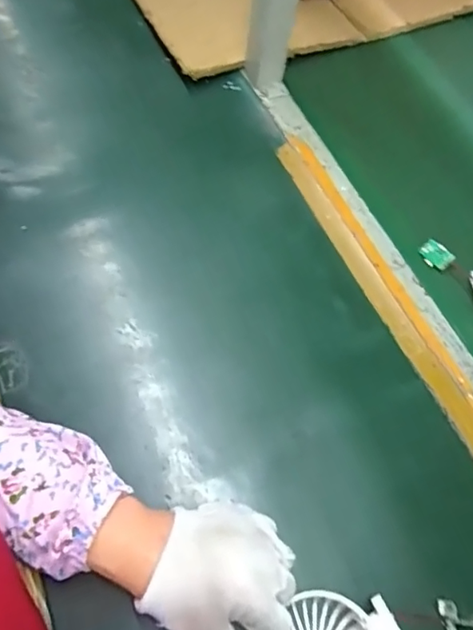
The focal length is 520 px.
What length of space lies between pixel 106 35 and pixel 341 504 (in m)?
0.632

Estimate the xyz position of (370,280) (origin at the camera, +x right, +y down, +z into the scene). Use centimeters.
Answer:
(13.7, -3.7, 53.6)

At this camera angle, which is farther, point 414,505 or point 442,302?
point 442,302

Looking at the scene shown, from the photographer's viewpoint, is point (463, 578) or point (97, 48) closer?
point (463, 578)

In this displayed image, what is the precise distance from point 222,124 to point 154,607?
1.634 feet

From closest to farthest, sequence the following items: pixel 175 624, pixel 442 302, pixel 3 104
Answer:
pixel 175 624 → pixel 3 104 → pixel 442 302

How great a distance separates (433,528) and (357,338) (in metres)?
0.169

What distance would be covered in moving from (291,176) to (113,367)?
0.295 m

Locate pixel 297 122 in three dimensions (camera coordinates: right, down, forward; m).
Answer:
(0.077, -0.246, 0.638)

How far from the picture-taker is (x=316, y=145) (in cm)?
60.8

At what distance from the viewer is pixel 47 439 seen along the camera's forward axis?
16.29 inches

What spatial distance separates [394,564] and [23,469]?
287 mm

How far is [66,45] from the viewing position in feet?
2.110

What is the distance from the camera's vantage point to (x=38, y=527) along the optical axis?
0.369 m

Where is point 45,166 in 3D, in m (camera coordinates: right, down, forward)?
(-0.217, -0.169, 0.568)

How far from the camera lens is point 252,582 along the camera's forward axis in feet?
1.184

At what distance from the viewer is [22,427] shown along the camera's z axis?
41.0 centimetres

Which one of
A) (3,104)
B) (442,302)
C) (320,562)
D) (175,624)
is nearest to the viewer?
(175,624)

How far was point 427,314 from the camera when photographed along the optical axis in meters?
0.524

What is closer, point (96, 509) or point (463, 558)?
point (96, 509)

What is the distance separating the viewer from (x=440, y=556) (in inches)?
17.12

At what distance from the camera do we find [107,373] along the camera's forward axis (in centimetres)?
47.5

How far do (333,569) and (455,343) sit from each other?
235 mm
